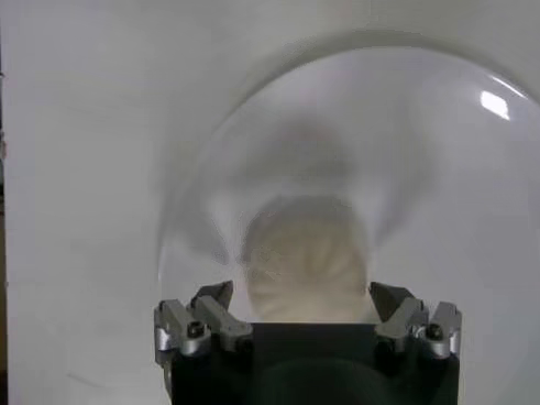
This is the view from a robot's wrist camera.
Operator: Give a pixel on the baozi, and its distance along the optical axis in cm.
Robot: (306,258), 25 centimeters
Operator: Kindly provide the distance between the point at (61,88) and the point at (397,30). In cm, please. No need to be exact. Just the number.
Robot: 24
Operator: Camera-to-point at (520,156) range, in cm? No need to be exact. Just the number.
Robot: 24
